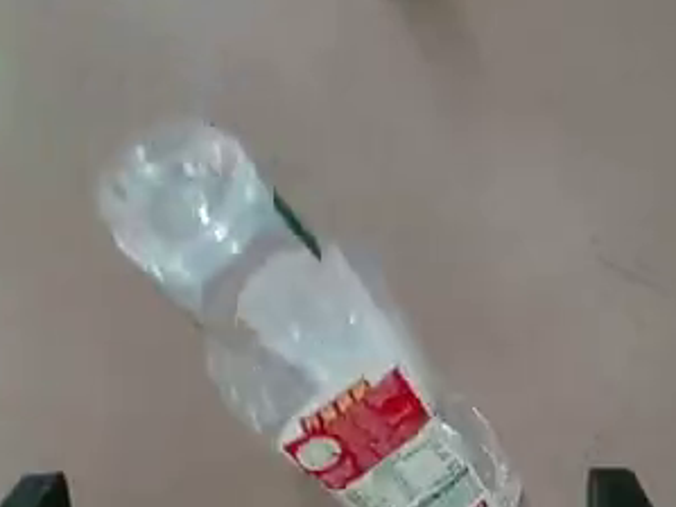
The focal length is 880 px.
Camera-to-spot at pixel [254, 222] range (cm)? 27.6
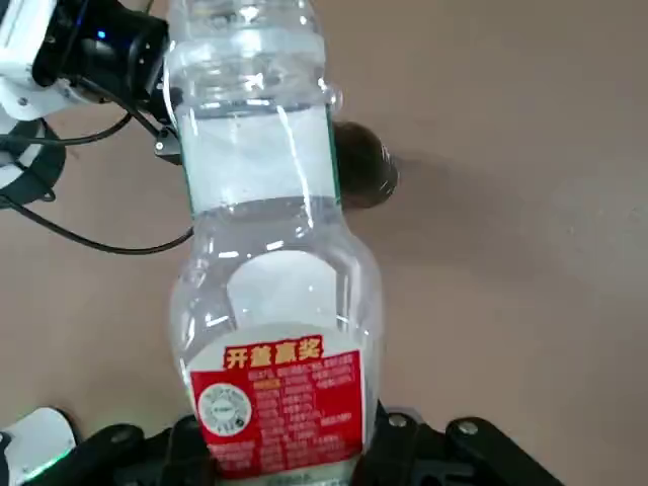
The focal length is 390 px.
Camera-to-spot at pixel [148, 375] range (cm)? 69.7
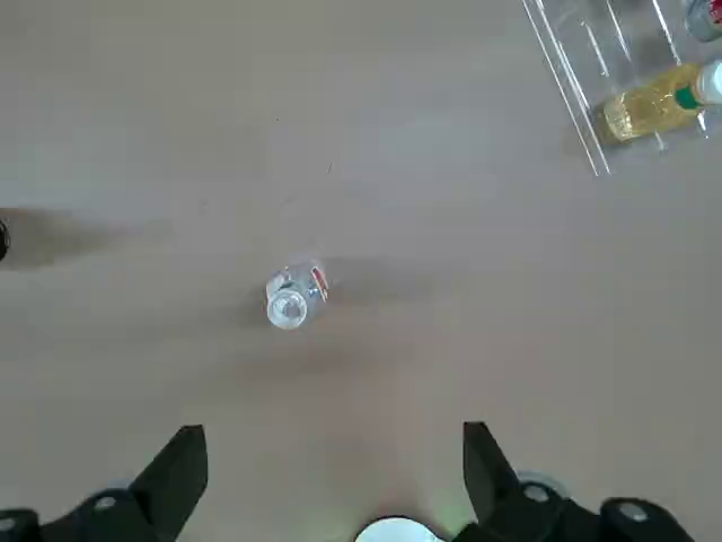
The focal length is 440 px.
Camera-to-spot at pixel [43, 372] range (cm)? 67.9
